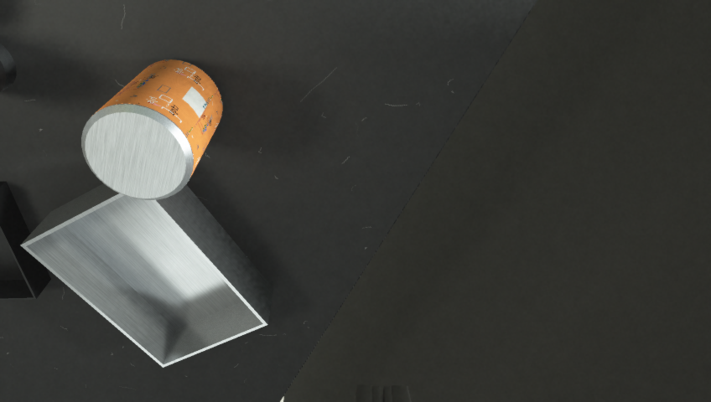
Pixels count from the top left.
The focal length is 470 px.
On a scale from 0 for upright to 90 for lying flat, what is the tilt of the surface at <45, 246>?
0 deg.
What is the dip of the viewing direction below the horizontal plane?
57 deg.
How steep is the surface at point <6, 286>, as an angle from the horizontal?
90 deg.
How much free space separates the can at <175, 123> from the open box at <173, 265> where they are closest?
2 cm.
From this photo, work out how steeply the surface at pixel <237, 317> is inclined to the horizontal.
90 deg.
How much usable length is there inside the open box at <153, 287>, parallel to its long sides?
19 cm.
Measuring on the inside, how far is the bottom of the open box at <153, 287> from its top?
5 cm.
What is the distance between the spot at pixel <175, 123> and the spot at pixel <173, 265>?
24 cm.
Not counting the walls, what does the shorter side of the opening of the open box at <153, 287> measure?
13 cm.
